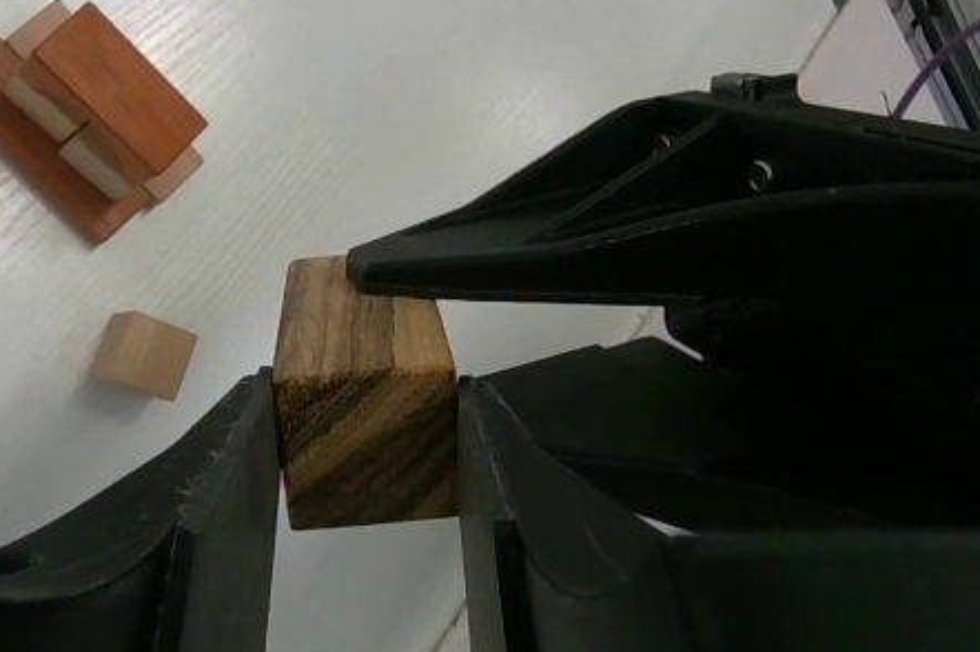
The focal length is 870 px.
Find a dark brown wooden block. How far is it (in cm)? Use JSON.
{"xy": [366, 382], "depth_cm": 13.7}
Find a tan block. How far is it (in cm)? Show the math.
Location: (145, 353)
Edge pixels: (103, 340), (185, 367)
Span in the image = √((185 − 103)² + (367 − 340)²) = 86 px
Physical span ≈ 3.6 cm
Distance = focal length × physical span ÷ span in the image = 870 × 3.6 ÷ 86 = 36.4 cm
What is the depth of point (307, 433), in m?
0.14
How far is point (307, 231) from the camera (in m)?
0.43
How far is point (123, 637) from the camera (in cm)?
6.6
